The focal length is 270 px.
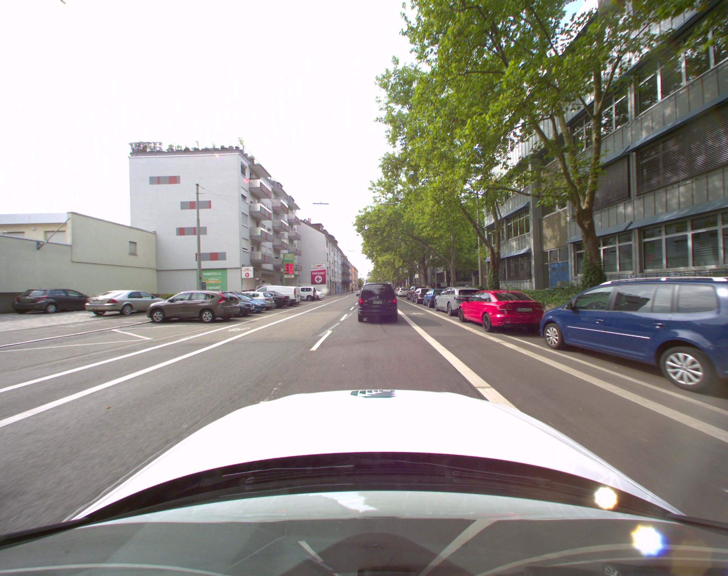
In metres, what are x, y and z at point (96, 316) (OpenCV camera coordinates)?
(-15.15, 1.67, 15.16)

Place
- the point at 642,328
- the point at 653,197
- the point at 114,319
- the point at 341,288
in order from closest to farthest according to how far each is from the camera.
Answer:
the point at 642,328 → the point at 653,197 → the point at 114,319 → the point at 341,288

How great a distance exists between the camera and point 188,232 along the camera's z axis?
29.6 m

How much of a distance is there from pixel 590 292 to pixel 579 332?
891mm

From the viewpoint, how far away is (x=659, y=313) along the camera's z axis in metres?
4.38

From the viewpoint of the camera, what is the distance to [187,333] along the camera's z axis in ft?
34.9

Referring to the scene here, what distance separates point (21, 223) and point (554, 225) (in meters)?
42.0

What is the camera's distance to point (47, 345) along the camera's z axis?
8.64m

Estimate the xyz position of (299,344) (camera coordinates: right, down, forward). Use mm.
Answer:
(-1843, 1519, 7252)

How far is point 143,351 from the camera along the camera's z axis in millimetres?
7374

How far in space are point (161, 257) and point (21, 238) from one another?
11.3m

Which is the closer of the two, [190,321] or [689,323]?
[689,323]

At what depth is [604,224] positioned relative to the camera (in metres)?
15.3

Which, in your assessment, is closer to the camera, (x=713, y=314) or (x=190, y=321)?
(x=713, y=314)

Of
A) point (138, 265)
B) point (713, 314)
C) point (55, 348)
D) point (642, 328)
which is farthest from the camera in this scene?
point (138, 265)

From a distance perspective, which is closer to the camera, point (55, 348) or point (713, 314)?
point (713, 314)

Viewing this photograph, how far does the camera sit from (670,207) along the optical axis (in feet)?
39.1

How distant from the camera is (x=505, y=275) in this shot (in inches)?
1042

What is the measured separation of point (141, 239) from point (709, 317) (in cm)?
3736

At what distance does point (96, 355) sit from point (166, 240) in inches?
1094

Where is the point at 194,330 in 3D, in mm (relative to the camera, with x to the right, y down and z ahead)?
(-7266, 1815, 11326)

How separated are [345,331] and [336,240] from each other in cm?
6934

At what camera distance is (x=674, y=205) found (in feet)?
38.6
